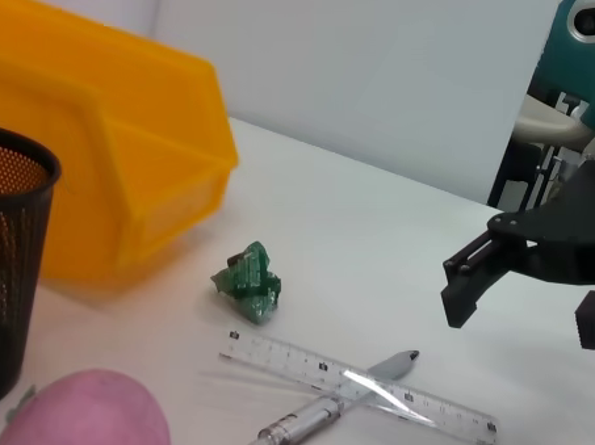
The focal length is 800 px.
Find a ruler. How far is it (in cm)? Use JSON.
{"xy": [297, 364], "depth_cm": 44.9}
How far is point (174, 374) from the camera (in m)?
0.408
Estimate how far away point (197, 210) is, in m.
0.517
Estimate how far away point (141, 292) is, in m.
0.474
